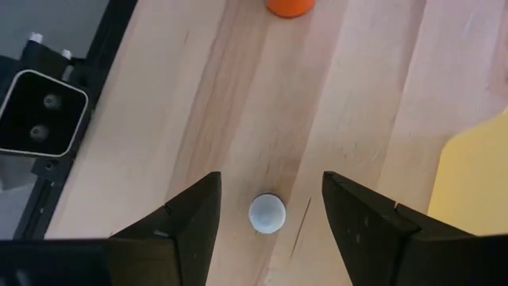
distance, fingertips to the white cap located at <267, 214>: 0.7 inches
